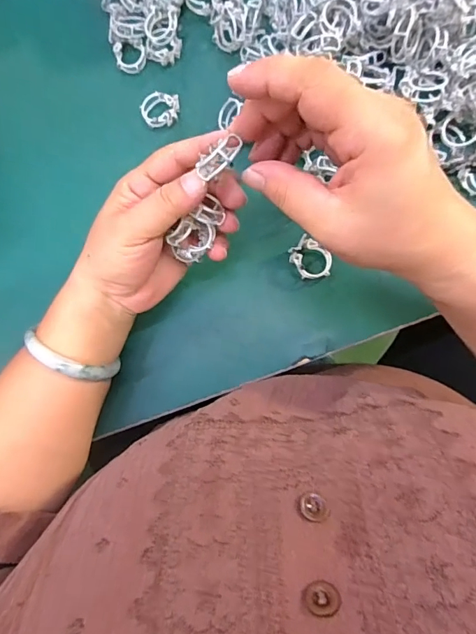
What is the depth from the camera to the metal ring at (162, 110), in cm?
34.6
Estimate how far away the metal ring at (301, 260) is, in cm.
31.3
